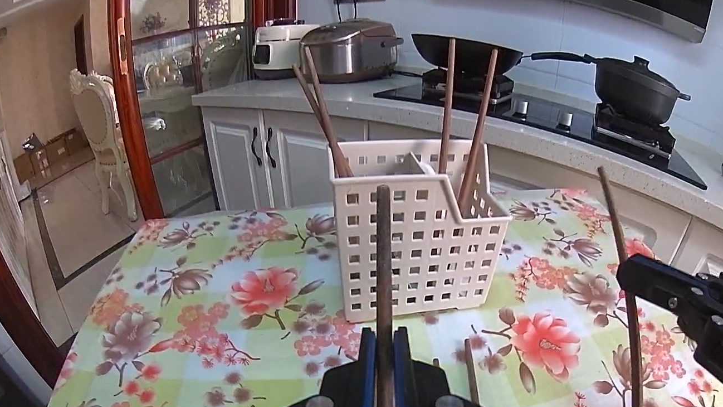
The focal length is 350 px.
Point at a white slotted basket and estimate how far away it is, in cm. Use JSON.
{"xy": [446, 253], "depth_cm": 28.8}
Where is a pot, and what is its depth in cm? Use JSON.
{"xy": [638, 92], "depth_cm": 55.6}
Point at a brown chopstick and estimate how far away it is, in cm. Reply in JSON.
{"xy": [468, 183], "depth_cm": 30.0}
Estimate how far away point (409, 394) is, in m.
0.084
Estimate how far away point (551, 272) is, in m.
0.390
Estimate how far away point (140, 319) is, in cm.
30.5
